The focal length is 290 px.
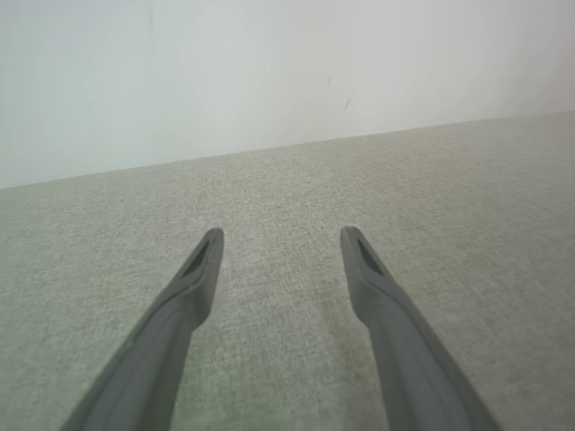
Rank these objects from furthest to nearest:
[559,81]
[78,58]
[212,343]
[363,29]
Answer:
[559,81] → [363,29] → [78,58] → [212,343]

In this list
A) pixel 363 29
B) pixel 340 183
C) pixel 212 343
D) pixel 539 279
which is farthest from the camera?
pixel 363 29

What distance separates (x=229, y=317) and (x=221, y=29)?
41.0cm

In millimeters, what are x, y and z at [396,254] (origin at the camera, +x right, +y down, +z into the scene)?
(54, 19, 145)

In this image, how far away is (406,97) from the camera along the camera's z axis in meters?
0.52

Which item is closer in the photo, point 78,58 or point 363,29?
point 78,58

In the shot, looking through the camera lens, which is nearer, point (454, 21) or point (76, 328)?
point (76, 328)

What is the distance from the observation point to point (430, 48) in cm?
48.6

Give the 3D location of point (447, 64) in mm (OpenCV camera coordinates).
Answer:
(274, -260, 506)

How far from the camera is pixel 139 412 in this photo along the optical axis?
0.164 ft

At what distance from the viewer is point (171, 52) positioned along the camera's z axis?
0.39 metres

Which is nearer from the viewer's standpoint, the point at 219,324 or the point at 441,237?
the point at 219,324

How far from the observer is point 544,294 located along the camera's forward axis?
12.2 centimetres

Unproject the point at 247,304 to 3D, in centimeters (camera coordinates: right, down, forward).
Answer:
(-1.7, 3.8, 12.3)

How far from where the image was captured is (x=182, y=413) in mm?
89

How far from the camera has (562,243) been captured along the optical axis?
148mm

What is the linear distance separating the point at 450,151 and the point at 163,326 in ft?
0.91

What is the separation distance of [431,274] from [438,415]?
91 millimetres

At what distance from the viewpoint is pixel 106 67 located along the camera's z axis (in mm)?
378

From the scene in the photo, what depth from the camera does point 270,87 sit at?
1.473 feet

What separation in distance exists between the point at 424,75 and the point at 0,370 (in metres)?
0.61

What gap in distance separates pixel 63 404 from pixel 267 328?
0.247 ft

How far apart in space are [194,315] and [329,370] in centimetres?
5.2
